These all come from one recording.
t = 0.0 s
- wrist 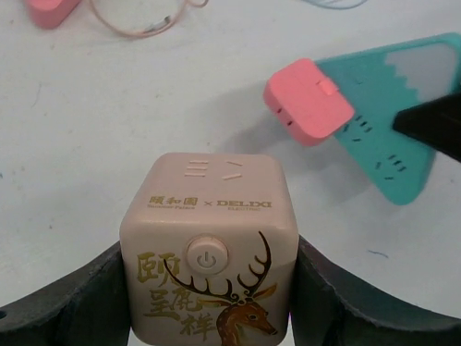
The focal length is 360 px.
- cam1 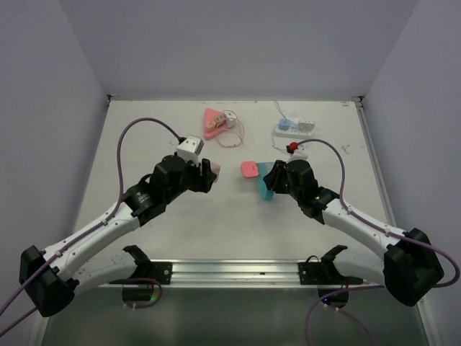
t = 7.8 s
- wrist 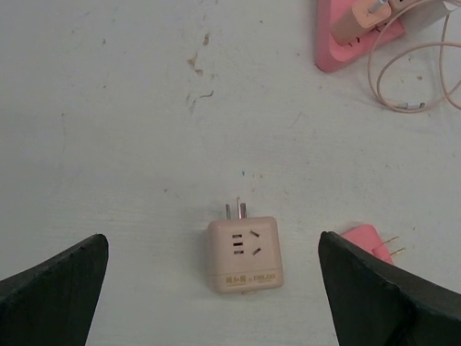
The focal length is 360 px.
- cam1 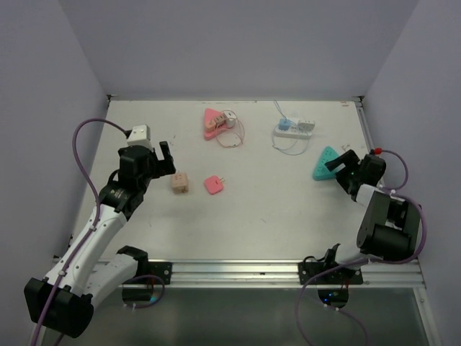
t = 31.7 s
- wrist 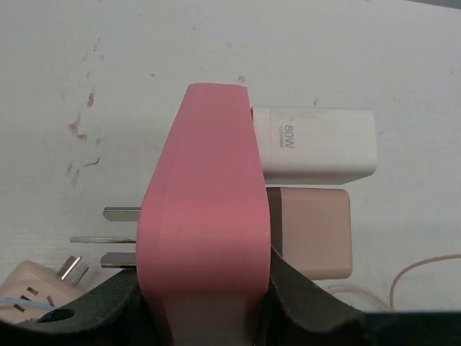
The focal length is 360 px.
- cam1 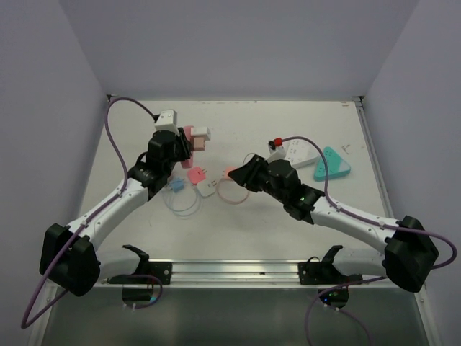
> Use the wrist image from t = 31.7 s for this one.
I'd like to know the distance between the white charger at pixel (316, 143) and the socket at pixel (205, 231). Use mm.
approximately 89 mm
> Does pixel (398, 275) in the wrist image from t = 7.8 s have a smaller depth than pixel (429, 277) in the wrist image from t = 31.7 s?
yep
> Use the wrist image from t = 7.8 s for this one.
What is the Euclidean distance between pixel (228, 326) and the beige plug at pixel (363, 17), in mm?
approximately 314 mm
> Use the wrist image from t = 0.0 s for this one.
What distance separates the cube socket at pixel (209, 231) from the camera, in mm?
approximately 106 mm
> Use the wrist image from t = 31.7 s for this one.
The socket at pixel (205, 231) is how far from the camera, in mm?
approximately 83 mm
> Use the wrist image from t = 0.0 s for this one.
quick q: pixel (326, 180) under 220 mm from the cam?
nope
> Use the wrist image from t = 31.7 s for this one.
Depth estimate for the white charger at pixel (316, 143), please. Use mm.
approximately 156 mm
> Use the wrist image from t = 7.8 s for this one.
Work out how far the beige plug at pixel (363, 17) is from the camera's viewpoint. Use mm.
approximately 341 mm
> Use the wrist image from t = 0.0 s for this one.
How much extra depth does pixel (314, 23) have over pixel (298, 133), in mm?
approximately 155 mm
